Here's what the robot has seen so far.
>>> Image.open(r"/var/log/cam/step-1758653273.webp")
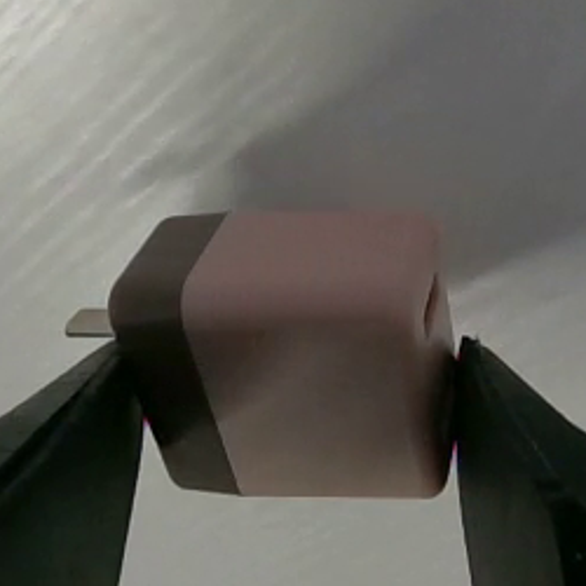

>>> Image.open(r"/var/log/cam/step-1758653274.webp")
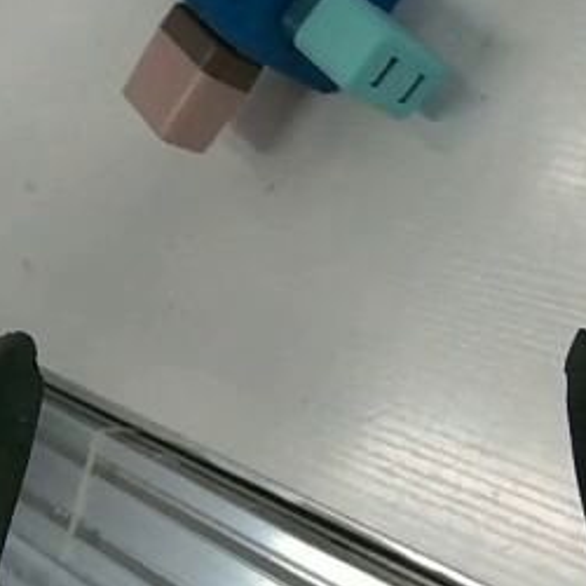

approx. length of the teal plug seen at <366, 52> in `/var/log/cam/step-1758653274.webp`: 6 cm
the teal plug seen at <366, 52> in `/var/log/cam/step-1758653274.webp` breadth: 3 cm
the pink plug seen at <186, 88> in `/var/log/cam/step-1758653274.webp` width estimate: 5 cm
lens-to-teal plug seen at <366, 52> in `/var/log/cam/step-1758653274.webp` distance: 30 cm
